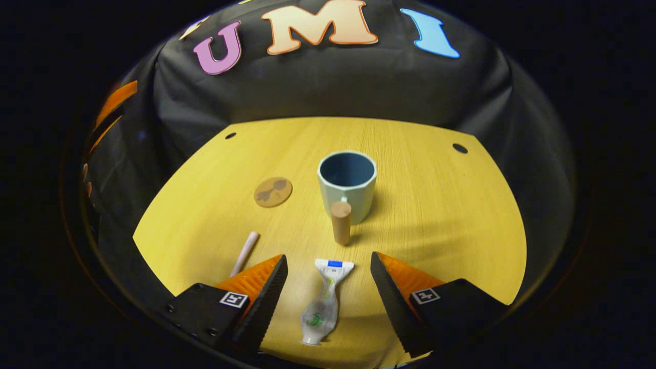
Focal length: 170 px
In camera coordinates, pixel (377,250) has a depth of 219 mm.
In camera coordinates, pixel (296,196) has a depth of 314 mm.
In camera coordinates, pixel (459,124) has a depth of 428 mm.
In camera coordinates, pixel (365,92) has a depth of 454 mm.
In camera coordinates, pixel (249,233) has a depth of 259 mm.
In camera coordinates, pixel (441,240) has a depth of 209 mm.
